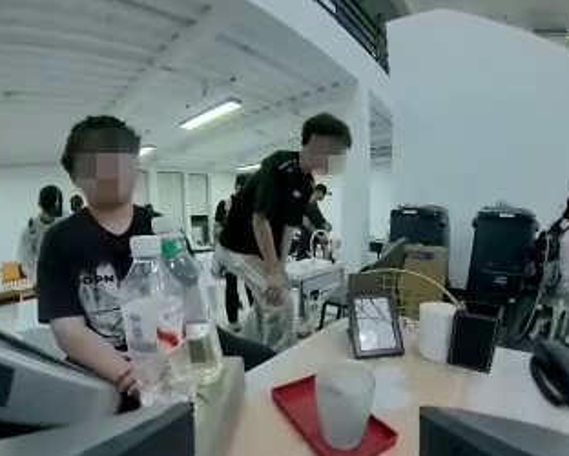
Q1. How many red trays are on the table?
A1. There is one red tray on the table.

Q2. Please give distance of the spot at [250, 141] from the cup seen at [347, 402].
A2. 16.1 feet

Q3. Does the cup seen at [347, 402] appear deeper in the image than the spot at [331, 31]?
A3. Nope

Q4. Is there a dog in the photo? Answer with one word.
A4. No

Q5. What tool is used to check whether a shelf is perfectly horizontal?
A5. A spirit level

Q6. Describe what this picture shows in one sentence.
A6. Two people in black shirts are beside a table holding plastic bottles, a frosted cup on a tray, a picture frame and other small items, in a large white room with more people in the background.

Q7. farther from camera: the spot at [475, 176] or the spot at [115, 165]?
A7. The spot at [475, 176]

